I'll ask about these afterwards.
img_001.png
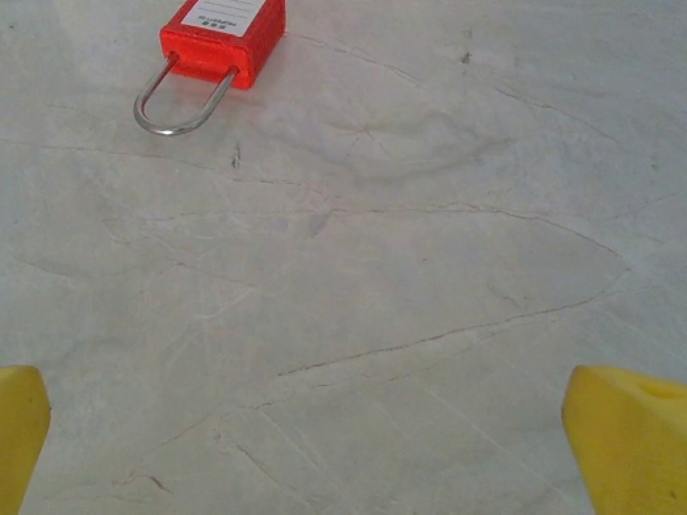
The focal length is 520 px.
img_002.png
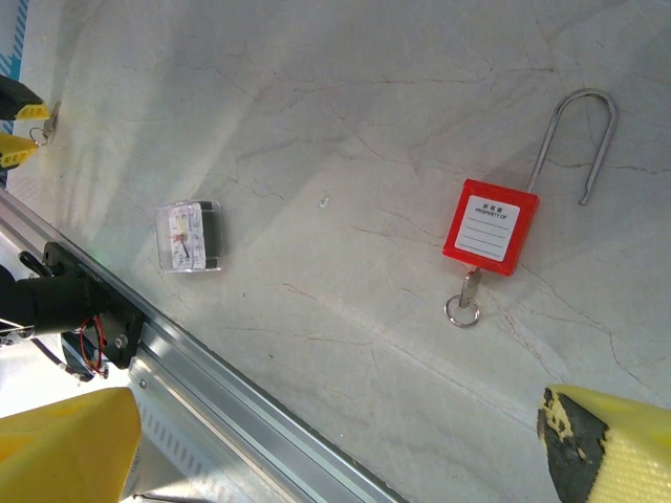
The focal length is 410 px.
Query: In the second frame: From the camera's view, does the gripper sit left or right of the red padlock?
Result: left
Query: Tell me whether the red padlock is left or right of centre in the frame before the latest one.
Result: left
